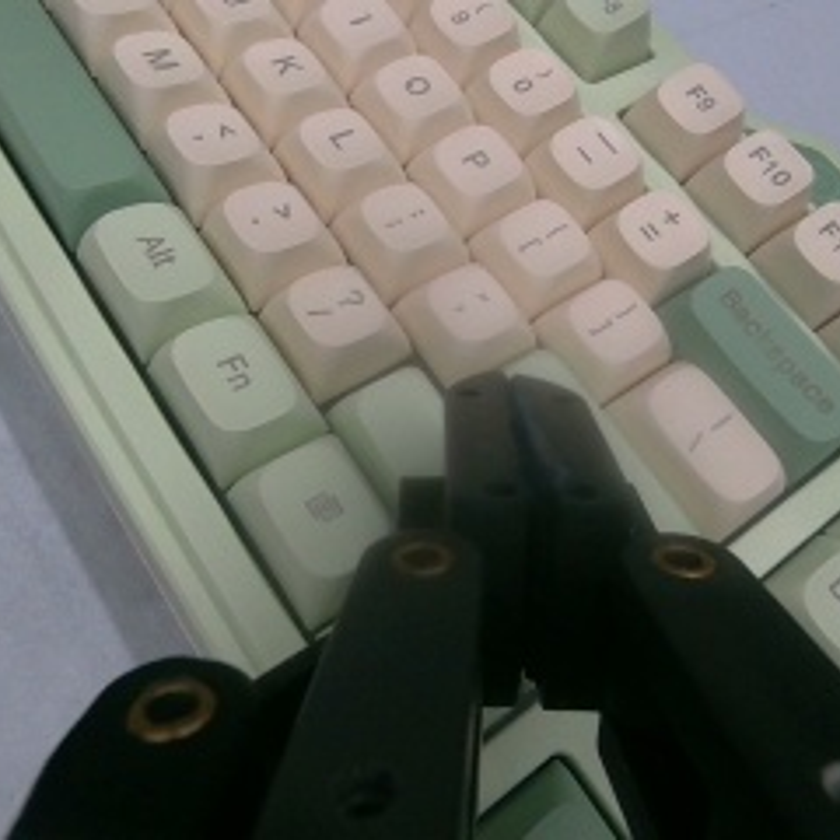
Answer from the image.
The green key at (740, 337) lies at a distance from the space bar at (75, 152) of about 110 millimeters.
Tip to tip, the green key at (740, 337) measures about 34 millimeters.
